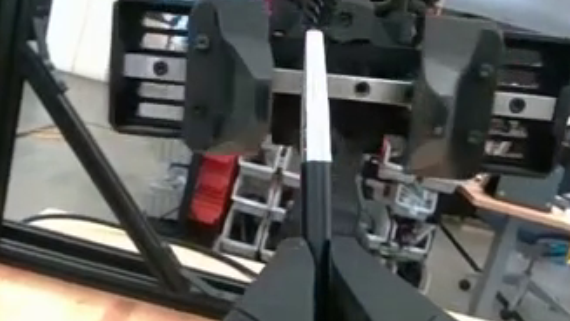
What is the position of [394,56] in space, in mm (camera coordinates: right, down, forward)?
(44, -42, 231)

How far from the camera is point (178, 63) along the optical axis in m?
0.231

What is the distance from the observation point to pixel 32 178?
3037mm

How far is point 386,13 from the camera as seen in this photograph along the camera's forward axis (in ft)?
0.792

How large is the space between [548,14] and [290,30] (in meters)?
5.055

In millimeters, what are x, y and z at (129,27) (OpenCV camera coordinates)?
(-64, -55, 230)

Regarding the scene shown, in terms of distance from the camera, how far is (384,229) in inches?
86.27

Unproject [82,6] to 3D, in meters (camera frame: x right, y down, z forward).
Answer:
(-1.750, -1.331, 4.814)

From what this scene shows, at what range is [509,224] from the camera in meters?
2.443

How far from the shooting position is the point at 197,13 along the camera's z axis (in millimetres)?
205

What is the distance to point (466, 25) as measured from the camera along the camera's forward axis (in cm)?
20.0

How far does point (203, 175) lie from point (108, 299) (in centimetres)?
199.6

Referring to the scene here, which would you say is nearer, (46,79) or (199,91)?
(199,91)

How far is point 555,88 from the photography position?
23.2cm

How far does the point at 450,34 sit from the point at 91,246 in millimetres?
538

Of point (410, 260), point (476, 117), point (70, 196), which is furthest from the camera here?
point (70, 196)

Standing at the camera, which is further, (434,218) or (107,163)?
(434,218)

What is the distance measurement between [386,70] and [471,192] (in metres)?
2.057

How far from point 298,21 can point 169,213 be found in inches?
99.41

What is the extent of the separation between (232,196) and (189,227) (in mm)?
401

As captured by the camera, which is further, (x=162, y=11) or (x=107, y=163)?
(x=107, y=163)

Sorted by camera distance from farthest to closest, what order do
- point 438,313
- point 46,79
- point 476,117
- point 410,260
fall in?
1. point 410,260
2. point 46,79
3. point 476,117
4. point 438,313

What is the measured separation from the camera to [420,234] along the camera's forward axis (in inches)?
87.02
